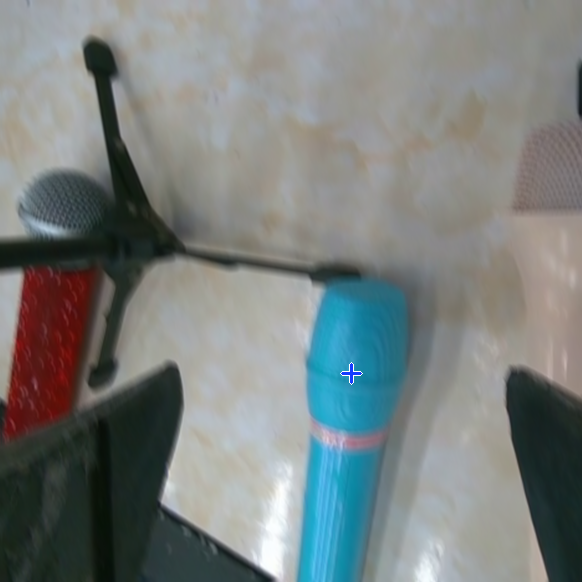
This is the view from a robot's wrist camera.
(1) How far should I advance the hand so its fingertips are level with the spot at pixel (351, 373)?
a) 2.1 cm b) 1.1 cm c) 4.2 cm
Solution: c
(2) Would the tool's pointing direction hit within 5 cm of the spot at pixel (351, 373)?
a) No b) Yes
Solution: a
